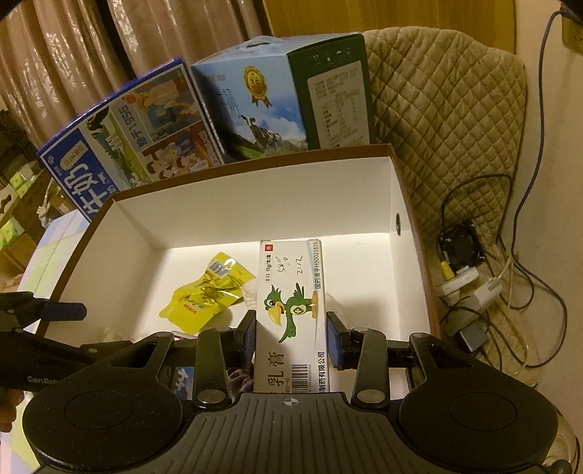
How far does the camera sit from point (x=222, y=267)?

0.323 metres.

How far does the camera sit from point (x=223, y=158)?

0.442 metres.

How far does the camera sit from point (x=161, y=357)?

0.071 metres.

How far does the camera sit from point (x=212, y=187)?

0.278 metres.

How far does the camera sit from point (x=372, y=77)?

0.372 metres.

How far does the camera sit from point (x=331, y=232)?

0.317 metres.

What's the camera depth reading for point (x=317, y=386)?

0.115 metres.

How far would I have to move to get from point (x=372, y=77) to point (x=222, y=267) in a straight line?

0.380 metres.

